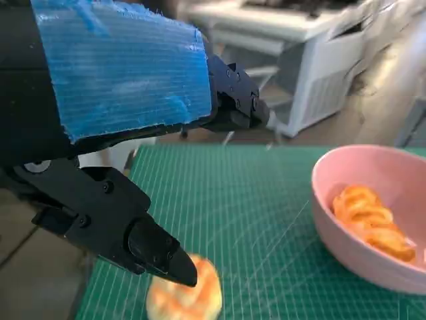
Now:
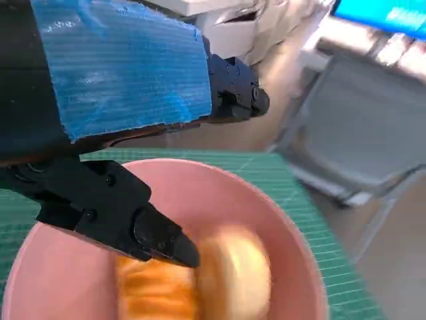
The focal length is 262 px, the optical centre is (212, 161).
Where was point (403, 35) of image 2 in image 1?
out of view
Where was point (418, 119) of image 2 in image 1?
out of view
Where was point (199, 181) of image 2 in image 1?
[378, 164]
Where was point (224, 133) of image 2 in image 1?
[334, 144]
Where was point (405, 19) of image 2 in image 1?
out of view
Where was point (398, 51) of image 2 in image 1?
out of view
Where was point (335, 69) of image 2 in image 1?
out of view
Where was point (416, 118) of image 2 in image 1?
out of view
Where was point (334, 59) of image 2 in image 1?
out of view
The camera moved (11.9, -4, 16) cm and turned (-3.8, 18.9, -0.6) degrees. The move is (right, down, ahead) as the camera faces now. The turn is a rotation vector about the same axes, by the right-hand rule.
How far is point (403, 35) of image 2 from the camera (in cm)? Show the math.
In image 1: out of view, so can't triangulate
Depth by eye ≈ 93.6 cm
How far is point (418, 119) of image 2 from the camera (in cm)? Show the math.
In image 1: out of view, so can't triangulate
Depth by eye ≈ 78.5 cm
